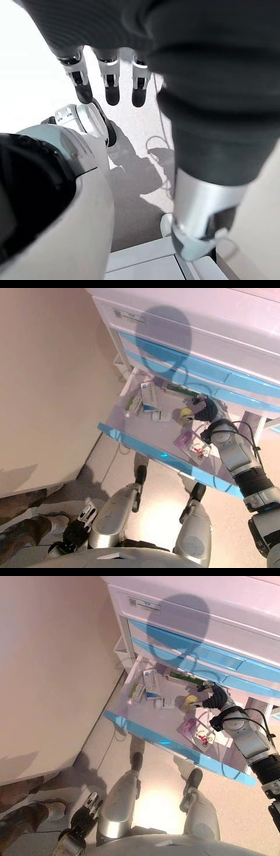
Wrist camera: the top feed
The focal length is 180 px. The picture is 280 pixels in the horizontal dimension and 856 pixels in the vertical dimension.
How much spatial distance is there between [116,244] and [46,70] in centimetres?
73.5

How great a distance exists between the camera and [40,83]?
61.3 centimetres

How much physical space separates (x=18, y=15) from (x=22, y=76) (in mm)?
185

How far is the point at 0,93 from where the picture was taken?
59.0 centimetres

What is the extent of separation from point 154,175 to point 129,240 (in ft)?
0.998

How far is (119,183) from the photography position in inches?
29.16

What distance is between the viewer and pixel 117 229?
74.0 cm

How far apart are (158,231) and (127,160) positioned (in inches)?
13.47

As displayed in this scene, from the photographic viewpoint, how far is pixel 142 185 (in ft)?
2.474

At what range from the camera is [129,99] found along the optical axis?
728mm

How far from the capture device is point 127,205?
0.747 meters

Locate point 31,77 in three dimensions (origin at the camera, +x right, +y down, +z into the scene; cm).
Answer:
(-37.4, -21.4, 60.5)

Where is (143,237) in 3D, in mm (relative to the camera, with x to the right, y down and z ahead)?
(12, 423, 756)

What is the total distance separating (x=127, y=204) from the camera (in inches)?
29.41

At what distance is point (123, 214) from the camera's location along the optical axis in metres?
0.745

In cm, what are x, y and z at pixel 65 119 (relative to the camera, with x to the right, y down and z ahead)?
(-10.2, -2.8, 23.5)

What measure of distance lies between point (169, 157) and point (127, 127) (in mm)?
221

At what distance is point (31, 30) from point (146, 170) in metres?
0.640
